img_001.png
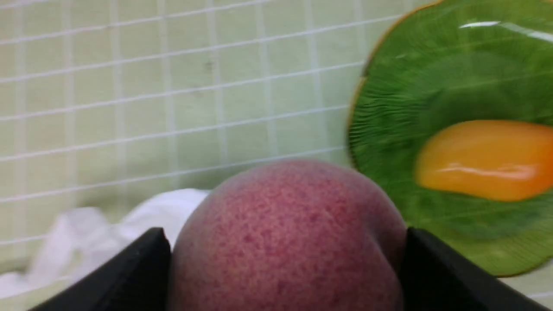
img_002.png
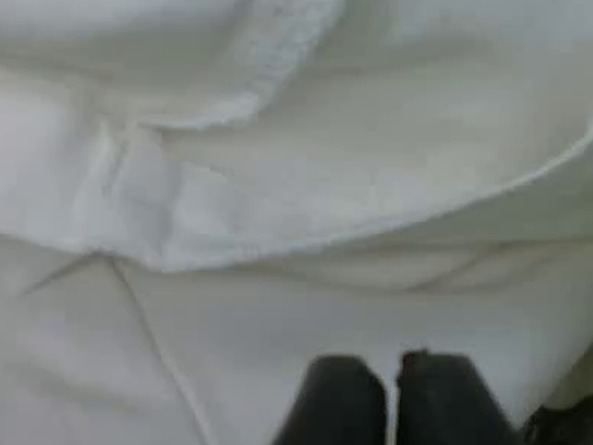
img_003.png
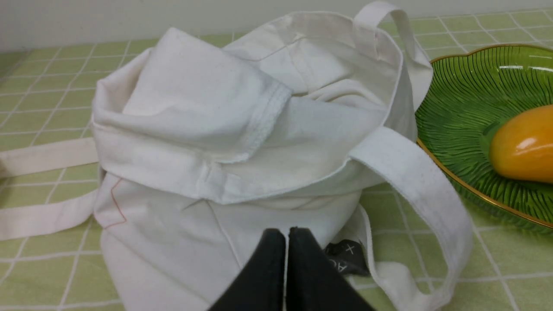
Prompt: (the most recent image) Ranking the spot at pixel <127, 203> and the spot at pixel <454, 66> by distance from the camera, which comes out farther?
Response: The spot at pixel <454, 66>.

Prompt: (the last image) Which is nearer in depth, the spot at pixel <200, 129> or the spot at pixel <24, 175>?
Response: The spot at pixel <200, 129>.

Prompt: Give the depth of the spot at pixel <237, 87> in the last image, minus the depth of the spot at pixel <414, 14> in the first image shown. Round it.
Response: -14 cm.

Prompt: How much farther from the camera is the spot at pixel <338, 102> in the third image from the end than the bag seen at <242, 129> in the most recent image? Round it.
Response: 16 cm.

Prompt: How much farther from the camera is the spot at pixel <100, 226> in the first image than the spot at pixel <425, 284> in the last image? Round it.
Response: 12 cm.

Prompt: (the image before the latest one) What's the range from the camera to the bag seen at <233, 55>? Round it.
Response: About 21 cm.

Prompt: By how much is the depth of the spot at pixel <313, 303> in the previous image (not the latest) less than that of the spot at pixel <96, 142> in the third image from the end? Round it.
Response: 15 cm.

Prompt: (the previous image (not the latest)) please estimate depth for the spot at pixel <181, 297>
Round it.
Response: About 23 cm.

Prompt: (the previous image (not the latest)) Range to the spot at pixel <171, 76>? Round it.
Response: About 22 cm.

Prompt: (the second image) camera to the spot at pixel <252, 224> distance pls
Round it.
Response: About 22 cm.

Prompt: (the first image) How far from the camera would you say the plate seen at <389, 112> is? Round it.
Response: About 36 cm.

